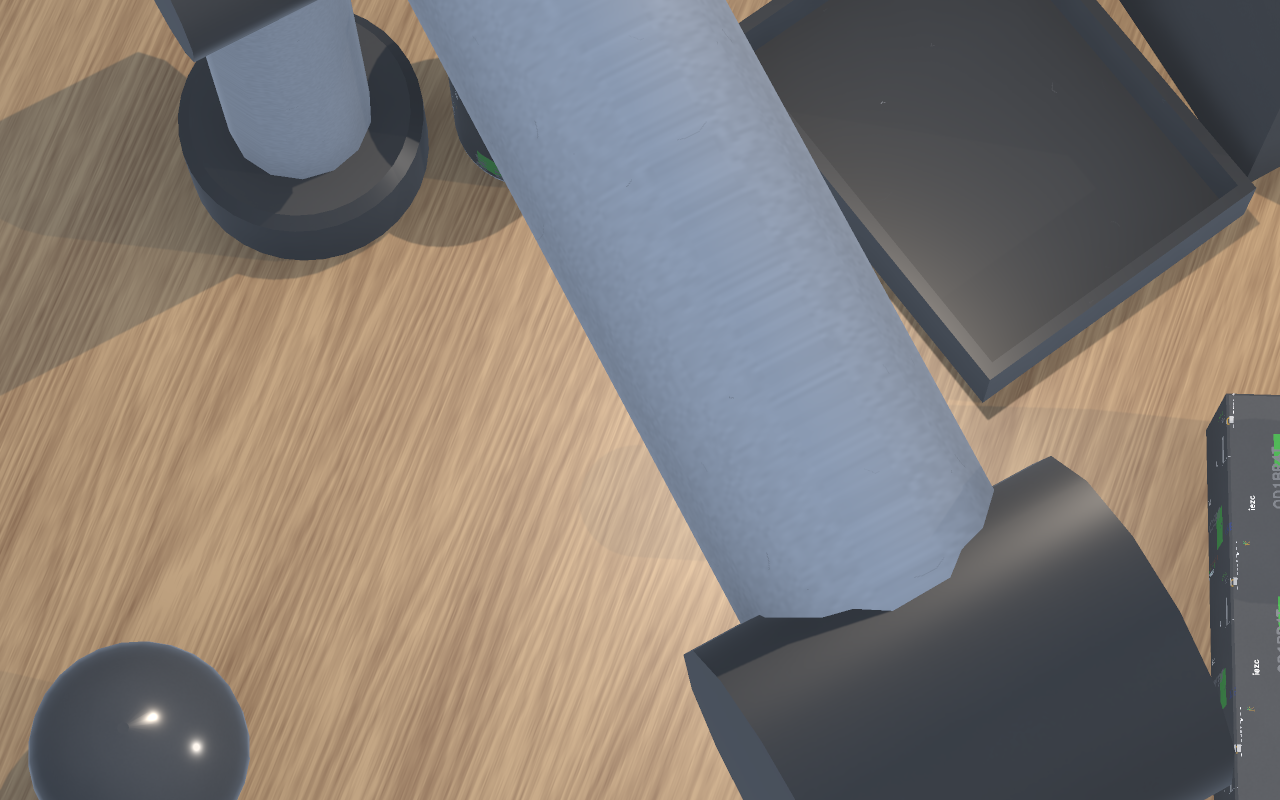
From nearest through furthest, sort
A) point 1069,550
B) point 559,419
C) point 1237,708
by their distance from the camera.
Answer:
point 1069,550 < point 1237,708 < point 559,419

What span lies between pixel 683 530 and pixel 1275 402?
19.1 centimetres

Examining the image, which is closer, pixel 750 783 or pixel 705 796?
pixel 750 783

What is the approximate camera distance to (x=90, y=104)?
3.662ft

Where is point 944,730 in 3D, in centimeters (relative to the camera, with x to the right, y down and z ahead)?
(4.6, 5.0, 50.3)

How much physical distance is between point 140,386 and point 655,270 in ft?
1.925

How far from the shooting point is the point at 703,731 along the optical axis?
105.1 cm

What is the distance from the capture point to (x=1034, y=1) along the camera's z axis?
3.686 ft

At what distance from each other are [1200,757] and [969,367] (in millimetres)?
560

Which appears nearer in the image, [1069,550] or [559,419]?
[1069,550]

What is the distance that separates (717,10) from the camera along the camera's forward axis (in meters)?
0.538

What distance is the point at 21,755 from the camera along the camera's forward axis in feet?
3.443

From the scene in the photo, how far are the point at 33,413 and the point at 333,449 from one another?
99 millimetres

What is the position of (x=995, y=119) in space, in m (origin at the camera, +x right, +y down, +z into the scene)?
(0.118, -0.093, 1.111)

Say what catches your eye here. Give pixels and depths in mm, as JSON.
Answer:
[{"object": "ball", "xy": [139, 729], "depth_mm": 984}]

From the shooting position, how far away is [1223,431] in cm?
104.6

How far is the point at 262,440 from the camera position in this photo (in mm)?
1081

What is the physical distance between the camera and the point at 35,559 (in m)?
1.069
